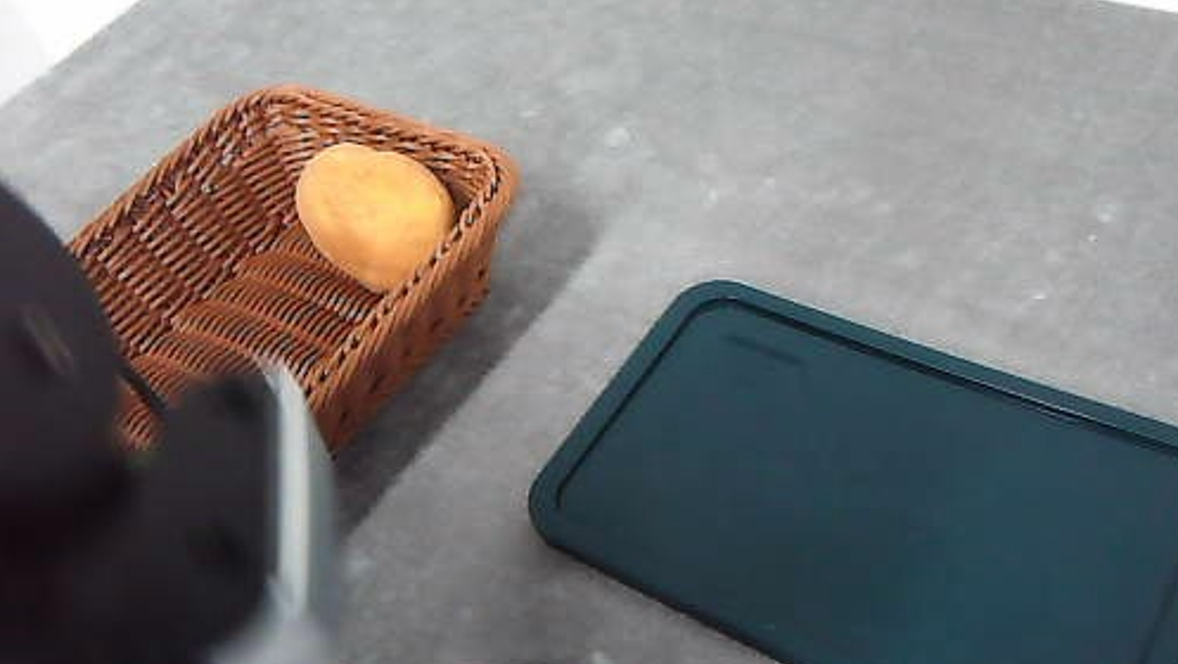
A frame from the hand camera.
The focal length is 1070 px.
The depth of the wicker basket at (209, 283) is 58.1 centimetres.
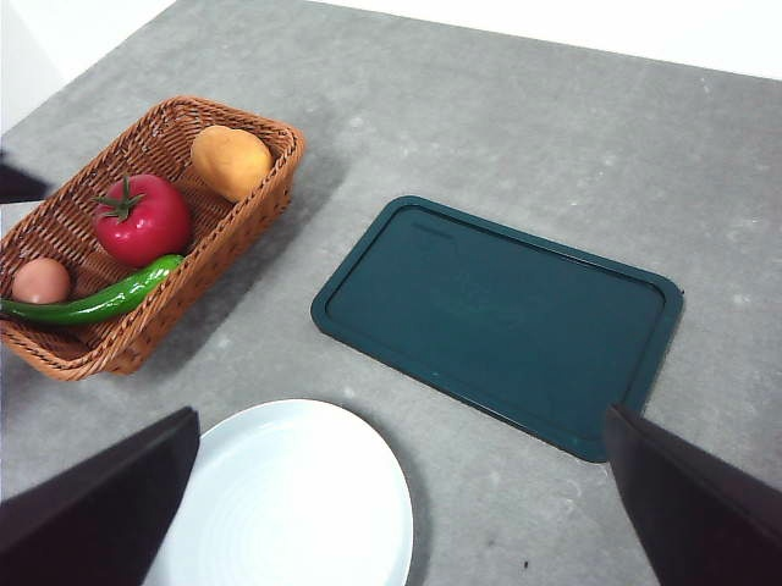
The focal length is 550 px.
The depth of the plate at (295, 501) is 38.1 centimetres.
